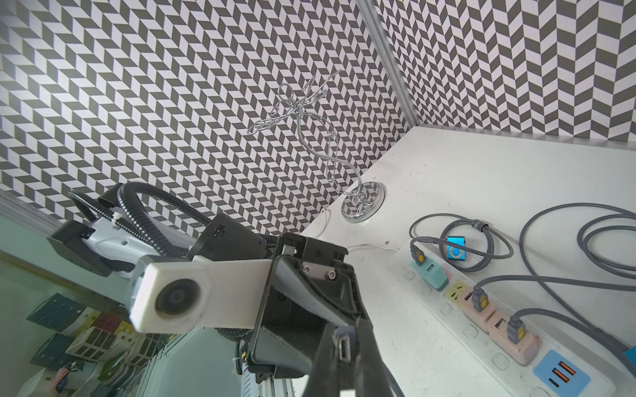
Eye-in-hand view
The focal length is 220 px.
Find out if the white power strip at column 457, row 321 is farther than 20 centimeters from the camera
(Y/N)
Y
Between point column 571, row 83 and point column 339, row 163, what's closest to the camera?
Point column 571, row 83 is nearer.
Report the point-to-point distance between the white power strip at column 457, row 321 and point column 551, row 168. Give it in centimeters.
It comes to 35.1 centimeters.
Straight-line distance, point column 257, row 110 to point column 571, row 83 (centimeters)?
~67.1 centimeters
Say the depth of point column 116, row 252. Give it in centimeters.
The camera is 30.2 centimeters from point column 116, row 252.
How far apart, point to point, are point column 325, row 40 and point column 116, row 252 (centimeters)?
About 66.1 centimeters.
